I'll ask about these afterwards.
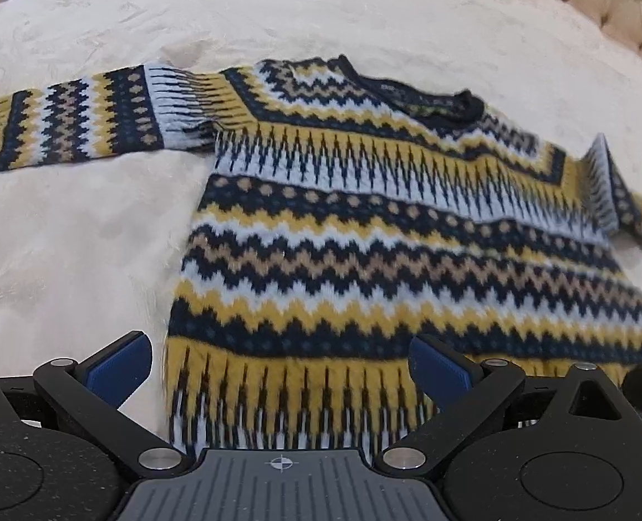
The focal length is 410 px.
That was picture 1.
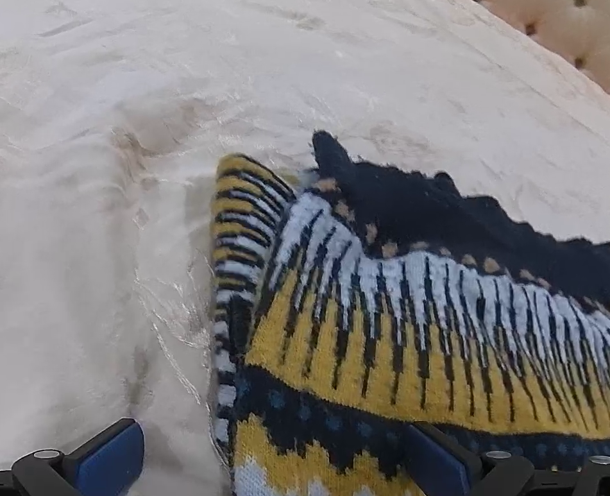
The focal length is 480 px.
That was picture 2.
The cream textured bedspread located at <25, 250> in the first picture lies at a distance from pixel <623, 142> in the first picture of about 0.804 metres.
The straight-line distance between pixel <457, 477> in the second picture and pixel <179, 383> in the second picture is 0.094 metres.
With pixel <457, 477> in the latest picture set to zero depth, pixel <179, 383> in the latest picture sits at 0.052 metres.
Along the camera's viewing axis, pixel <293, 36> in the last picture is 0.446 metres out.
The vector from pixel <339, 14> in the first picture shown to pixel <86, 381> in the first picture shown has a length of 0.639 metres.
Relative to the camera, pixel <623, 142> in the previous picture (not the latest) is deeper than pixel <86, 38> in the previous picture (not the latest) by 0.169 metres.
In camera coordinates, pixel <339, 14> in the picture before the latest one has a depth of 0.568 metres.
